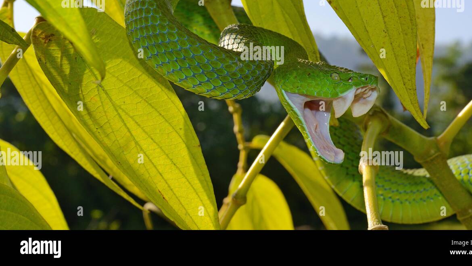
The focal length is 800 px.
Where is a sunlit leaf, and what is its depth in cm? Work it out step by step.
Location: (132, 120)
Edge pixels: (47, 22), (217, 227)
Span in pixels = √((217 - 47)² + (227 - 22)²) = 266 px
True span ≈ 9.5 cm
Depth = focal length · true span / span in pixels = 800 · 9.5 / 266 = 28.6 cm
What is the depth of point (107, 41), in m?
0.295
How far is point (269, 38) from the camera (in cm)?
36.5
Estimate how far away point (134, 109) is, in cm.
28.7
